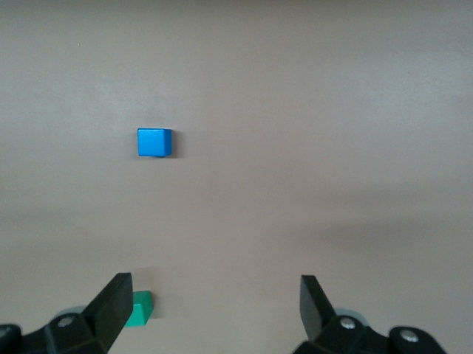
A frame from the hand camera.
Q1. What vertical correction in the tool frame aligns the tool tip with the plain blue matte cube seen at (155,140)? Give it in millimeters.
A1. Up: 86 mm

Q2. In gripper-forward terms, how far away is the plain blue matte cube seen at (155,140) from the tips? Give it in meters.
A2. 0.360 m

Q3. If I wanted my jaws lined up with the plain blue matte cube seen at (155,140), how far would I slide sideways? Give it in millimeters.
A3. Left: 134 mm

